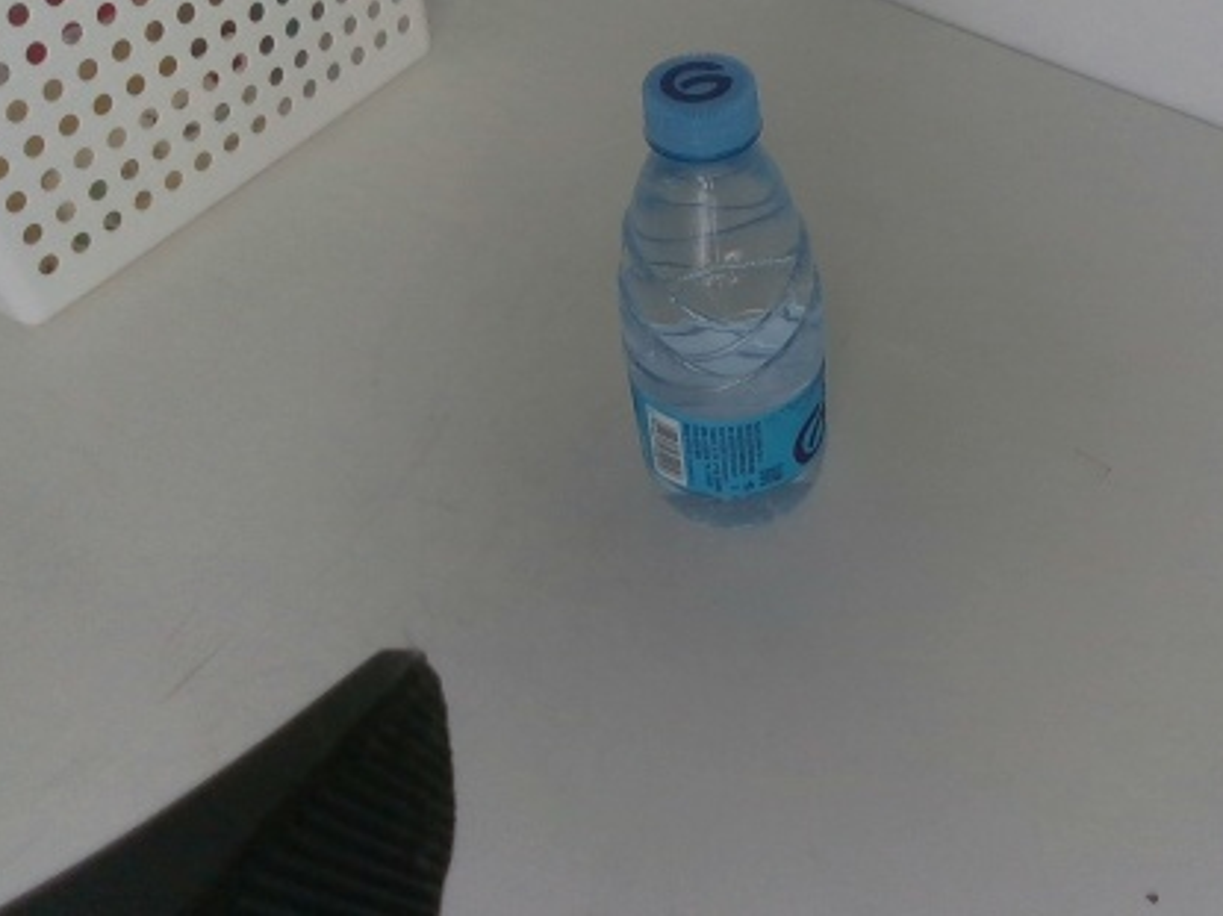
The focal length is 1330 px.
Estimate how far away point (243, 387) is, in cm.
51.3
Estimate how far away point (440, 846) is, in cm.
11.6
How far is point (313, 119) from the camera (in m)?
0.619
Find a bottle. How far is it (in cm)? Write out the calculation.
Pixel: (720, 298)
Edges: (620, 284), (817, 269)
Apparent span = sqrt((817 - 620)^2 + (284 - 269)^2) = 198 px
True span: about 5.9 cm
Distance from the camera = focal length * true span / apparent span = 1330 * 5.9 / 198 = 39.6 cm
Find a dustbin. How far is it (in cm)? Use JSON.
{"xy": [137, 95], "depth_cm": 52.2}
